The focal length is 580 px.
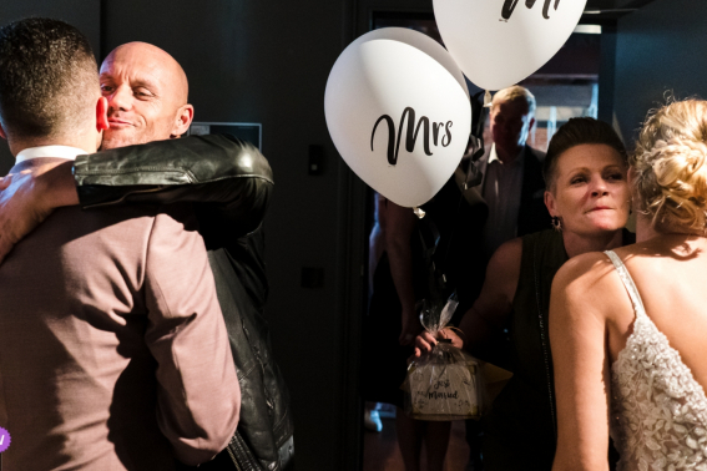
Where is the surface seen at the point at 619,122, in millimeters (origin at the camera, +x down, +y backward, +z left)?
(-560, -2869, -1317)

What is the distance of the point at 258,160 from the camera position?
3.82ft

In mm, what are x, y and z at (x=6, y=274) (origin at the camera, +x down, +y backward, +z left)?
(64, -966, 572)

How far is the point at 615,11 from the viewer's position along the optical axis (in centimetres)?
274

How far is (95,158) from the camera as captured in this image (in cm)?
96

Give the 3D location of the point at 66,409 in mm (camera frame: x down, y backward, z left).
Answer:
(290, -984, 478)

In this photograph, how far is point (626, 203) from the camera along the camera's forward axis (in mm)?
1612

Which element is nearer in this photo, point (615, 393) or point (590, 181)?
point (615, 393)

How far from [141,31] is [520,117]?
6.14 ft

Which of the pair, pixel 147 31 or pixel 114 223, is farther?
pixel 147 31

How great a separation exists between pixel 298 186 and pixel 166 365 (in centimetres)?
185

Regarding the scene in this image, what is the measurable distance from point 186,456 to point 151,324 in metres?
0.27

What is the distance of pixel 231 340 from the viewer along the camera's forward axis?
1.32 metres

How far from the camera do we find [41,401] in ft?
3.22

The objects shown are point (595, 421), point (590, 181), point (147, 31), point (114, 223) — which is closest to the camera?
point (114, 223)

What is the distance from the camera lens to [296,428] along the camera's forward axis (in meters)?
2.90

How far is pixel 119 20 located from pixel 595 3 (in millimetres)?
2276

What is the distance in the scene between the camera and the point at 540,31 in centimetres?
157

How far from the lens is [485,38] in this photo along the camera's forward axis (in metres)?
1.59

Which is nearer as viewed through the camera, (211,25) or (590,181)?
(590,181)

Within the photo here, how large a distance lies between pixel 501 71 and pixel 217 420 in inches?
46.9

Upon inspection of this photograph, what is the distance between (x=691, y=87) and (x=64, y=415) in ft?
7.99

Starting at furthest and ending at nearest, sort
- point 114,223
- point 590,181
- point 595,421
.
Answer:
point 590,181 > point 595,421 > point 114,223
